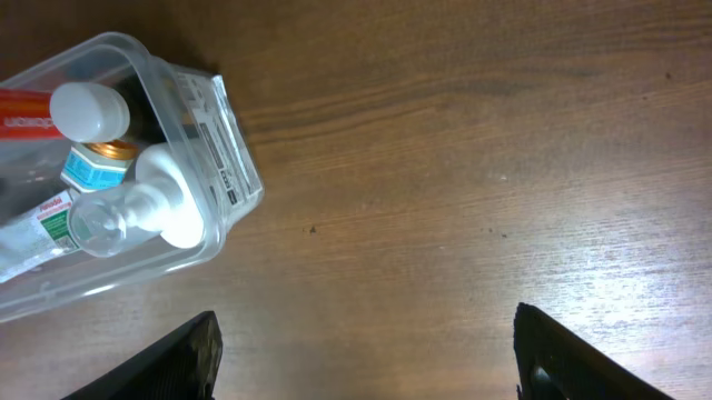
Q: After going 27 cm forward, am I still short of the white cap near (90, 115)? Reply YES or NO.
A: NO
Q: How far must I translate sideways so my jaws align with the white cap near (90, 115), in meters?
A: 0.132 m left
